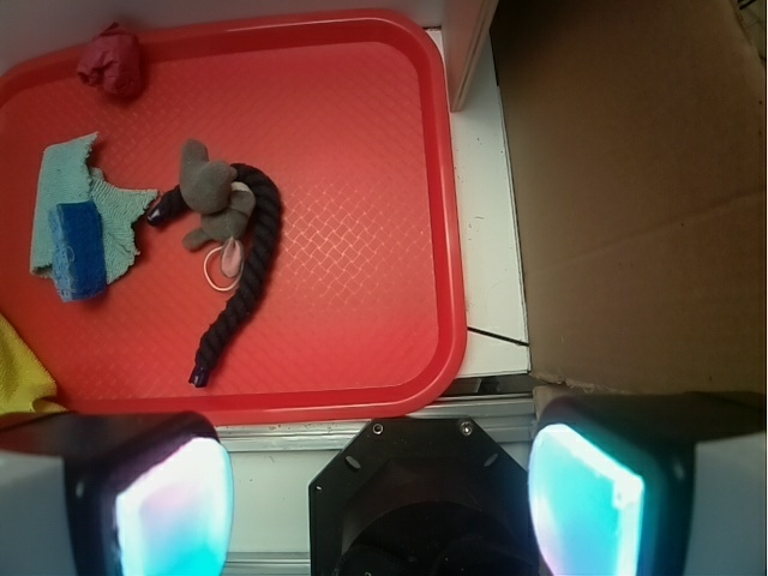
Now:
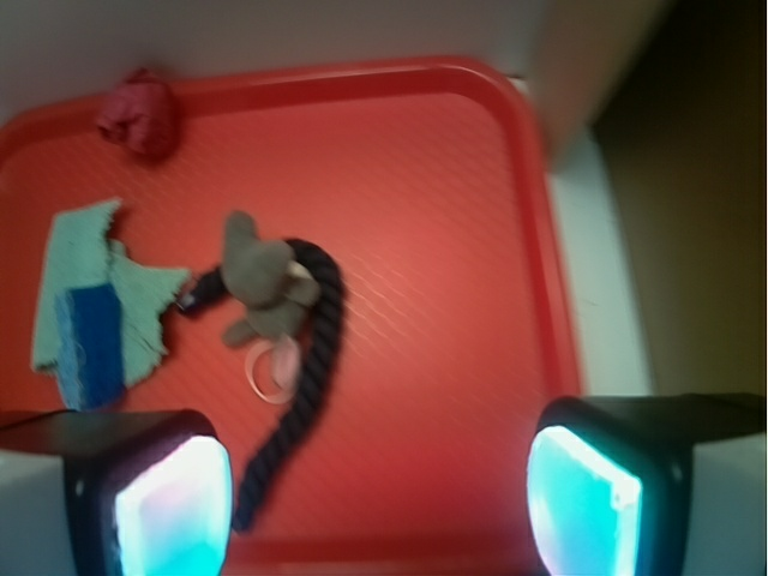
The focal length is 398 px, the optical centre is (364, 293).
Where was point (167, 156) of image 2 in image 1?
[136, 96]
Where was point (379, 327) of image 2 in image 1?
[309, 234]
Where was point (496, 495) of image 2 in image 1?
[395, 363]
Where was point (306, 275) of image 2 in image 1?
[245, 189]
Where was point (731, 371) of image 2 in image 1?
[563, 258]
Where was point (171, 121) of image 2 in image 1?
[139, 66]
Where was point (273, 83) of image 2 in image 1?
[224, 32]
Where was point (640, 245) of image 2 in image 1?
[517, 168]
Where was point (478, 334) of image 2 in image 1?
[387, 240]
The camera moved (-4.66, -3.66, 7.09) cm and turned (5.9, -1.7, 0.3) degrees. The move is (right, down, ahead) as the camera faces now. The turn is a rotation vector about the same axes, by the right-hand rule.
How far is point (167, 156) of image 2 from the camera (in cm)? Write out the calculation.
In image 1: (136, 96)
Lens distortion: too large to triangulate
Estimated depth ≈ 30.0 cm
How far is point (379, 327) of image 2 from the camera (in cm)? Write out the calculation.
In image 1: (309, 234)
Lens distortion: small
Without the rotation = (309, 234) rotated by (-5.9, 1.7, -0.3) degrees = (321, 276)
Disparity in x = 321 - 379 = -58 px
Pixels from centre = 321 - 364 = -43 px
Depth = (focal length * move right - pixels from centre * move ahead) / disparity = (398 * (-4.66) - (-43) * 7.09) / (-58) = (-1854.68 - (-304.87)) / (-58) = -1549.81 / (-58) = 26.7 cm
